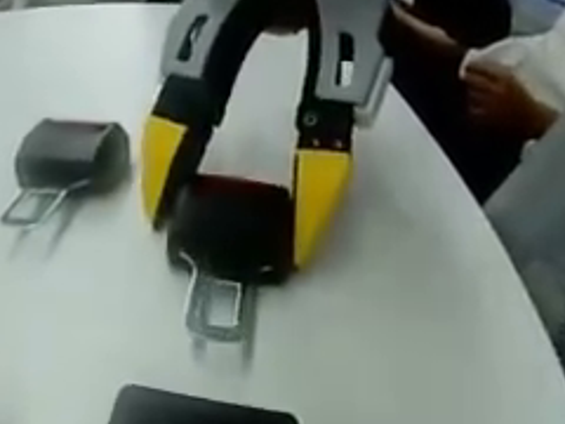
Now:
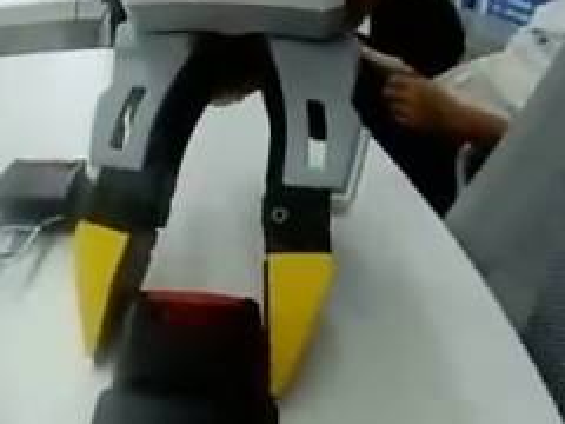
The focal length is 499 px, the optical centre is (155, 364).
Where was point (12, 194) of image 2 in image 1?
[38, 155]
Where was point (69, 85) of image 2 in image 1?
[101, 40]
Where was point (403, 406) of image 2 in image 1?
[428, 405]
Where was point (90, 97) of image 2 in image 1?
[124, 53]
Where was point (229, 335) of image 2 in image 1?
moved
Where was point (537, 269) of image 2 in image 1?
out of view
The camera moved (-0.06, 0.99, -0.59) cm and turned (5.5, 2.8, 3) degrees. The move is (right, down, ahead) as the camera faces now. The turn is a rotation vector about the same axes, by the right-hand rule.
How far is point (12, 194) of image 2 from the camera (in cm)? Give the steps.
Match in image 1: (38, 155)
Lens distortion: too large to triangulate
Depth: about 23.7 cm
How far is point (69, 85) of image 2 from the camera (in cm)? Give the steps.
Match in image 1: (101, 40)
Lens distortion: too large to triangulate
Depth: about 46.9 cm
